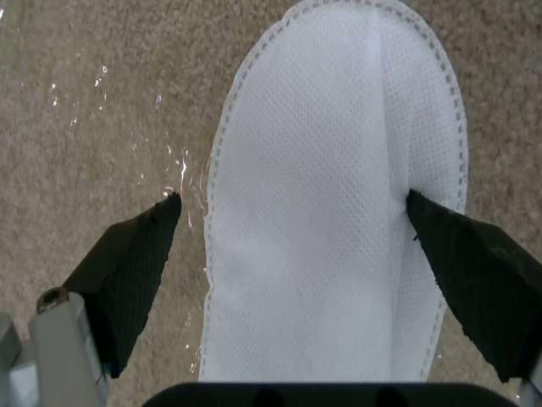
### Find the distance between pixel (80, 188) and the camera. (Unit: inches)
6.3 in

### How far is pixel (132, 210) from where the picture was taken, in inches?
6.0 in

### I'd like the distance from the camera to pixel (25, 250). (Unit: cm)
17.8 cm

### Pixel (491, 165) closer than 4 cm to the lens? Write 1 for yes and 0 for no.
0

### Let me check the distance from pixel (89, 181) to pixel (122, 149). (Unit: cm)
2.8 cm

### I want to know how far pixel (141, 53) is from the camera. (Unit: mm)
137 mm

